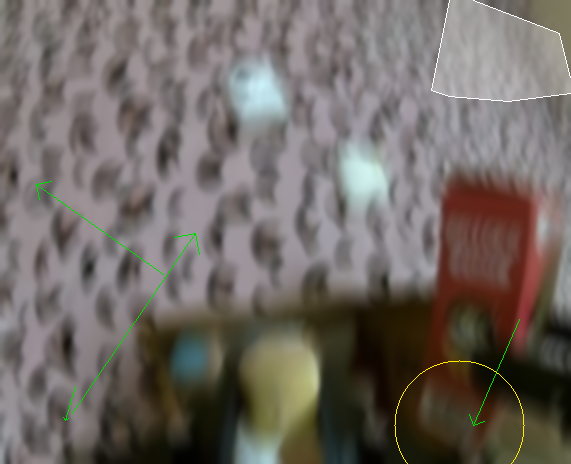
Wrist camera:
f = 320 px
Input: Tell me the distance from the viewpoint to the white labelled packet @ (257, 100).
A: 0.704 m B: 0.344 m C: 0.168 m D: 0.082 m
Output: B
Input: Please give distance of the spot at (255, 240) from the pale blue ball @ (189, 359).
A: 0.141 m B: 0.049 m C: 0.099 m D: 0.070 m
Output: A
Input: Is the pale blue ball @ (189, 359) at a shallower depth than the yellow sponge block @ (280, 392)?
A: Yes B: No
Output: B
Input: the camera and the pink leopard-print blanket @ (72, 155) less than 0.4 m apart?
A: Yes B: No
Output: A
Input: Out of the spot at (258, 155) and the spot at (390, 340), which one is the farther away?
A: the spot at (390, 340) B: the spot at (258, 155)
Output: B
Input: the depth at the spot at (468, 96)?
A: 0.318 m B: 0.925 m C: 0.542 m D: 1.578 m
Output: C
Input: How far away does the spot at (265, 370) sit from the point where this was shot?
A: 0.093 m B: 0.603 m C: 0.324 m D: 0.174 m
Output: A
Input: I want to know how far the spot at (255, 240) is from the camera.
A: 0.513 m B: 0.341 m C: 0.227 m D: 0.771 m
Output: B
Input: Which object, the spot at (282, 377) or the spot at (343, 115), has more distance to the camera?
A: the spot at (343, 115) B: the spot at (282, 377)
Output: A
